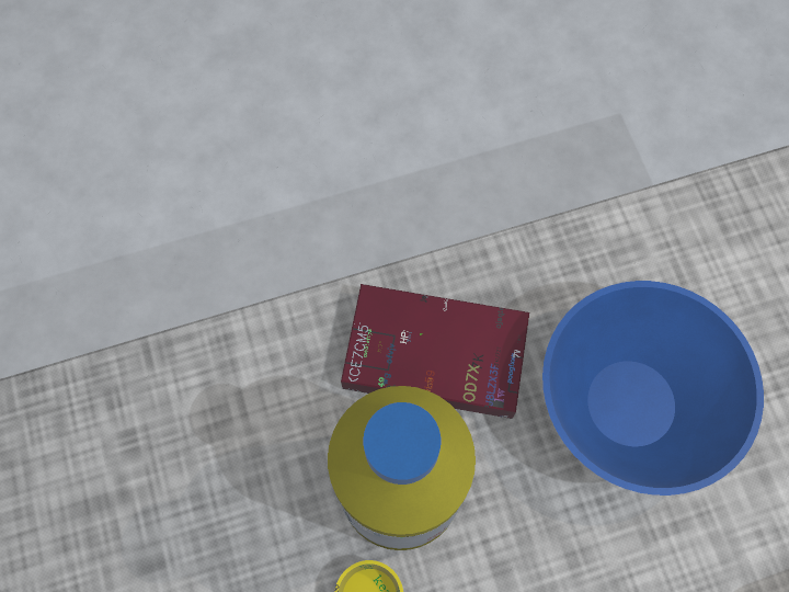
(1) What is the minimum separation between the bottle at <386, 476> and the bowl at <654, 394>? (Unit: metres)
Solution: 0.045
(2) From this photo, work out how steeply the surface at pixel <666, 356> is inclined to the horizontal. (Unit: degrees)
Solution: 53
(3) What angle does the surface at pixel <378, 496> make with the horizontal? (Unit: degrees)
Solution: 55
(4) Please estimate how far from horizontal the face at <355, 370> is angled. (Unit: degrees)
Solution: 0
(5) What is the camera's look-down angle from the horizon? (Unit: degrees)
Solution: 70
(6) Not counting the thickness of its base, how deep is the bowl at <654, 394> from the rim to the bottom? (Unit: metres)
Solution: 0.042
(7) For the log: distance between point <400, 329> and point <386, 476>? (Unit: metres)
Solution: 0.148
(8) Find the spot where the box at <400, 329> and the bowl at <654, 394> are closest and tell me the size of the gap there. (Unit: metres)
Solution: 0.021
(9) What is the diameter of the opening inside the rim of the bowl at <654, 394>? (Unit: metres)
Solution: 0.101
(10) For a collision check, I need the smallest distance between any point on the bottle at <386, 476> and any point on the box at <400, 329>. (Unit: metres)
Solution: 0.015
